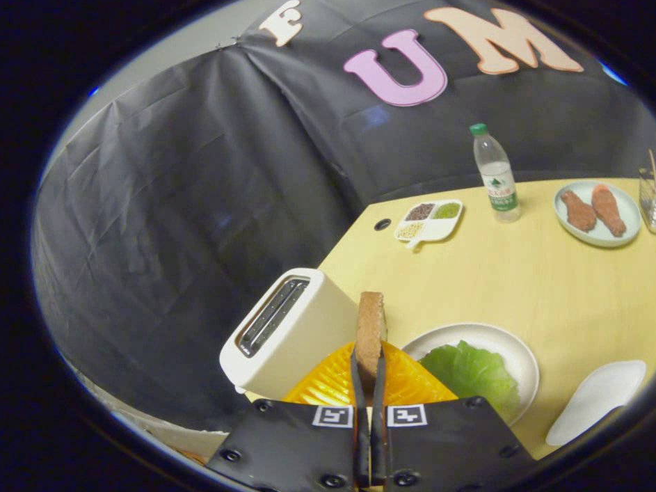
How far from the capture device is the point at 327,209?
895 millimetres

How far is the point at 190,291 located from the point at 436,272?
2.411 feet

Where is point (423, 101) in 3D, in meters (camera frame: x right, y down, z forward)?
(0.241, -0.483, 0.483)

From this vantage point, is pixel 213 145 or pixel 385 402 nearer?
pixel 385 402

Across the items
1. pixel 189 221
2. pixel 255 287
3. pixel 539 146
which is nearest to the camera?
pixel 539 146

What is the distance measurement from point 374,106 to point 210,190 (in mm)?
624

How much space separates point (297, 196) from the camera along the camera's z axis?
860 mm

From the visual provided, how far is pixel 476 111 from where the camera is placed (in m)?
0.406

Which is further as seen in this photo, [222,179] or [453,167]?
[222,179]

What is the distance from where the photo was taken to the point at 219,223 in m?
0.727

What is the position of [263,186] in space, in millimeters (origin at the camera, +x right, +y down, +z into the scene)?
(-246, -251, 799)

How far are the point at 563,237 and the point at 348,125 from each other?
29.24 inches

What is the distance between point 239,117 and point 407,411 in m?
0.992

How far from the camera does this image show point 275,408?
2.49 inches

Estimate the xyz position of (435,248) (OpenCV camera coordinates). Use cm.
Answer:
(21.8, 0.3, 43.1)

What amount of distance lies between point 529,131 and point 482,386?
2.169 feet

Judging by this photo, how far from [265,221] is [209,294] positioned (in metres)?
0.354

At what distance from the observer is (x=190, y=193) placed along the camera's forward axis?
667mm

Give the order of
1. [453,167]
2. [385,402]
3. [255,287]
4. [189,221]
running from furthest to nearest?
[255,287]
[189,221]
[453,167]
[385,402]

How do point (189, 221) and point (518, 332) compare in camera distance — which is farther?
point (189, 221)

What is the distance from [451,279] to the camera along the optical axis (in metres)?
0.346

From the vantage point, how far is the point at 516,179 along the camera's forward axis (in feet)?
1.557

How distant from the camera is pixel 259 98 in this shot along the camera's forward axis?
2.350ft
